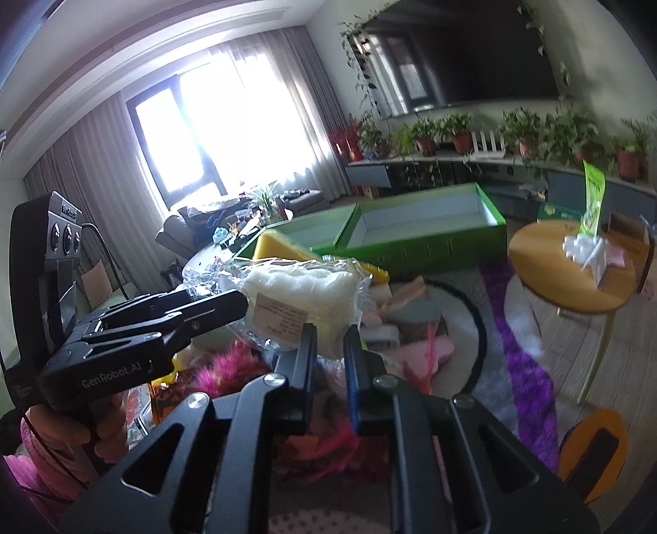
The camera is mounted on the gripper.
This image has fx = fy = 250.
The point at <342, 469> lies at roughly 0.6 feet from the camera.
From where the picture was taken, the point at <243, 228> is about 4.1 feet away.
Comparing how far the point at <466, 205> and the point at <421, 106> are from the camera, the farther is the point at <421, 106>.
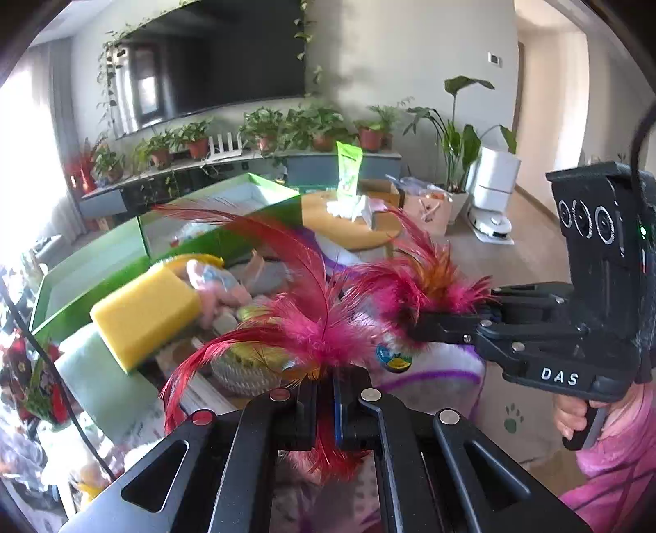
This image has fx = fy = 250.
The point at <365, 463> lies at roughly 0.6 feet from the camera.
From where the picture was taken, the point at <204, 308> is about 0.8 feet away.
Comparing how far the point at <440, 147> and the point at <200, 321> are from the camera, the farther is the point at <440, 147>.
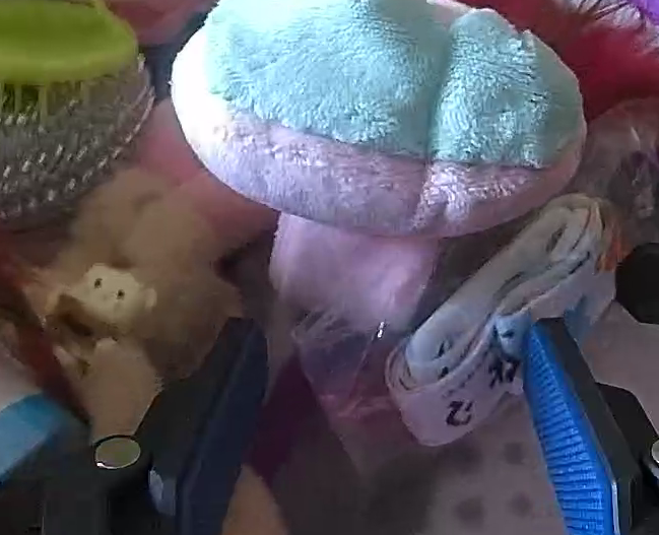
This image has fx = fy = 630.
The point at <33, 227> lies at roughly 0.4 feet from the camera.
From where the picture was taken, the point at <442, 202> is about 0.3 feet away.
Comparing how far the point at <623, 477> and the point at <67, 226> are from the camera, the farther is the point at <67, 226>.
